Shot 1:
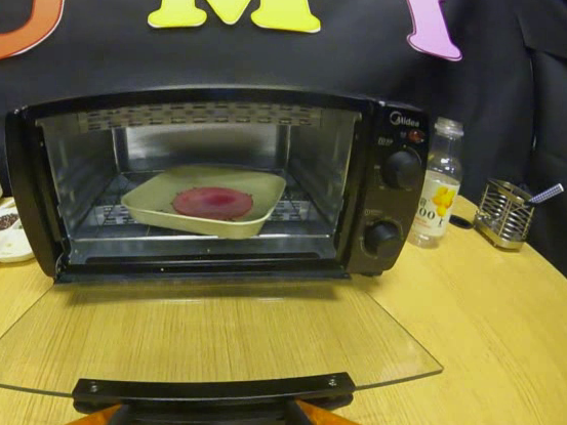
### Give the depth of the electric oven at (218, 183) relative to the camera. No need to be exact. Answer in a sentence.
The depth of the electric oven at (218, 183) is 14in.

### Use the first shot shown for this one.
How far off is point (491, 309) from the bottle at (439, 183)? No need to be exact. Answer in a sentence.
Measured in 3D, the distance from the bottle at (439, 183) to point (491, 309) is 7in.

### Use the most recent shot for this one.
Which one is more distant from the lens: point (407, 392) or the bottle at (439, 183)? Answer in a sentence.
Between point (407, 392) and the bottle at (439, 183), the one lying at greater depth is the bottle at (439, 183).

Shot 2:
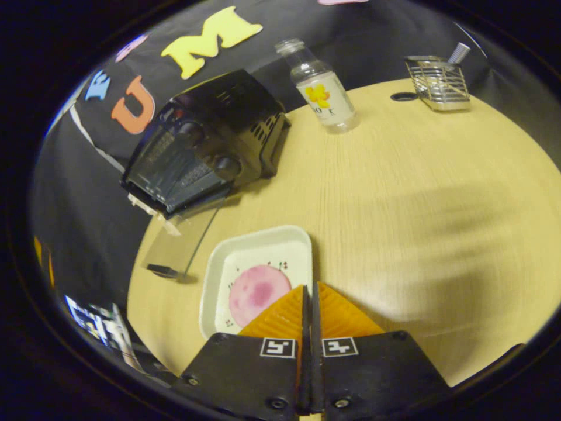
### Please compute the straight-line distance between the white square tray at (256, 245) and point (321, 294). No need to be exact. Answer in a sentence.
The estimated distance from point (321, 294) to the white square tray at (256, 245) is 4in.

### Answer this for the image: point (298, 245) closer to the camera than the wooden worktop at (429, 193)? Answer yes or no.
No.

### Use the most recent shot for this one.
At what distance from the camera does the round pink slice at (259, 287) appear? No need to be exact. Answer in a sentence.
The round pink slice at (259, 287) is at a depth of 7in.

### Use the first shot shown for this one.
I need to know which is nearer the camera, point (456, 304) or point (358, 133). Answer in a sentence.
Weighing point (456, 304) against point (358, 133) for camera distance, the nearer is point (358, 133).

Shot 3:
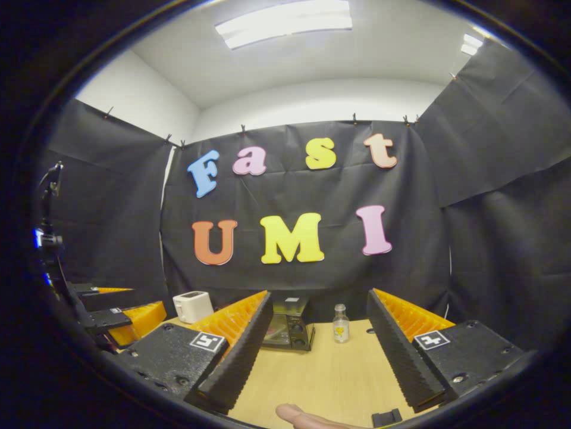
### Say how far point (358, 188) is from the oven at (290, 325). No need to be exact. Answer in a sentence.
The straight-line distance between point (358, 188) and the oven at (290, 325) is 36in.

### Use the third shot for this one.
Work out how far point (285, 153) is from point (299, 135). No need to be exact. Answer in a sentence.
distance from point (285, 153) to point (299, 135) is roughly 8in

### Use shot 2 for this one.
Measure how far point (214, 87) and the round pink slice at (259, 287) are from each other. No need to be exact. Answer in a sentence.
A straight line from point (214, 87) to the round pink slice at (259, 287) would be 12in long.

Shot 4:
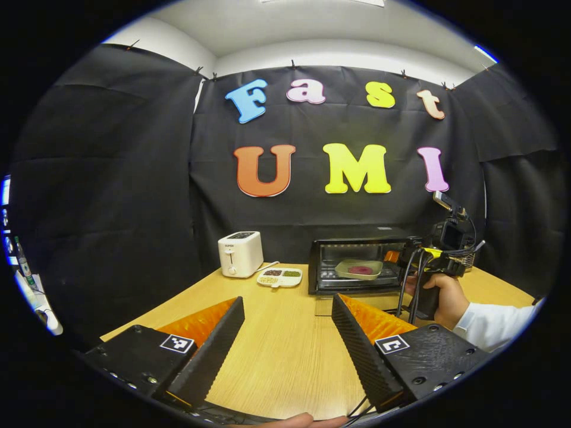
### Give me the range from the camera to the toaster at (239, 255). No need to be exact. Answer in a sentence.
The picture puts the toaster at (239, 255) at a depth of 25in.

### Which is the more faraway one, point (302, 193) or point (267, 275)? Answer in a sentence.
Comparing how far point (302, 193) and point (267, 275) are from the camera, the farther is point (302, 193).

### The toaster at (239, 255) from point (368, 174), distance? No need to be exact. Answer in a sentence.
The toaster at (239, 255) and point (368, 174) sit about 28in from each other.

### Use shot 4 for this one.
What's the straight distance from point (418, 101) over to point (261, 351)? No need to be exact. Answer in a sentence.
The actual distance between point (418, 101) and point (261, 351) is close to 58in.

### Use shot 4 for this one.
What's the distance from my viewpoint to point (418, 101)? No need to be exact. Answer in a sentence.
Measured from the camera, point (418, 101) is 29in away.

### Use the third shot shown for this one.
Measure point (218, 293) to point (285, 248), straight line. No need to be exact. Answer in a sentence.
Point (218, 293) and point (285, 248) sit about 21in from each other.

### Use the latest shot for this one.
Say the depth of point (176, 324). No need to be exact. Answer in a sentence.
Point (176, 324) appears at a camera distance of 3in.

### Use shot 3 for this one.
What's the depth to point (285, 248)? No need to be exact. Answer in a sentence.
The range from the camera to point (285, 248) is 42in.

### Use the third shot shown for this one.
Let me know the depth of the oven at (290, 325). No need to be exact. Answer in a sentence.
The camera sees the oven at (290, 325) at a depth of 21in.

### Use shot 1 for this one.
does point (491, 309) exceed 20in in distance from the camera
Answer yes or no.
No.

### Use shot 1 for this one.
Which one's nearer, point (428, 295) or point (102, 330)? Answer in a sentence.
Between point (428, 295) and point (102, 330), the one more in the foreground is point (102, 330).

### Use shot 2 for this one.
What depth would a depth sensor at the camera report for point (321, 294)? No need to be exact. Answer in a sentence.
Relative to the camera, point (321, 294) sits at a depth of 5in.

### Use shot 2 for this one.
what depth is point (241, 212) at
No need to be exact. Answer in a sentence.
Measured from the camera, point (241, 212) is 11in away.

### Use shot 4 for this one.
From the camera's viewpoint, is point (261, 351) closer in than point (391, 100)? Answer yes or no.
Yes.

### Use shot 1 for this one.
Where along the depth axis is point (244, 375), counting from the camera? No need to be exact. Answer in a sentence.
Along the camera's viewing axis, point (244, 375) is 8in out.

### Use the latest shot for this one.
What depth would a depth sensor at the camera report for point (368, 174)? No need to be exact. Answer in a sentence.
Along the camera's viewing axis, point (368, 174) is 33in out.

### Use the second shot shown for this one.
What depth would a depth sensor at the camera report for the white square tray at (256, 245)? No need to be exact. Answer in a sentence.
From where the picture was taken, the white square tray at (256, 245) is about 8in away.

